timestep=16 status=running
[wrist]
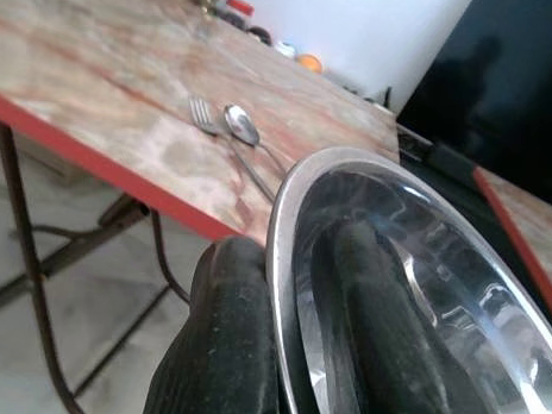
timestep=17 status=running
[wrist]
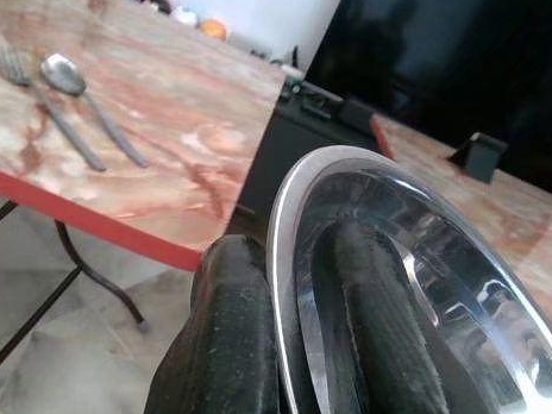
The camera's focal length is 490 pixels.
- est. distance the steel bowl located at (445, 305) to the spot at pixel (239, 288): 14.0 cm
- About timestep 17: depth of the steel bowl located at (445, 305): 19.0 cm
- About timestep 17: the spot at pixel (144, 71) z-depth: 64.6 cm
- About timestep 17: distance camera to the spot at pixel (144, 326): 126.0 cm
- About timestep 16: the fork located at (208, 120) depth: 51.6 cm
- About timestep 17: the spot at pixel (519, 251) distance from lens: 64.9 cm
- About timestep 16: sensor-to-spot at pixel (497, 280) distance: 18.0 cm
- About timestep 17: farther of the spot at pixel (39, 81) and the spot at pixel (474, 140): The spot at pixel (474, 140)
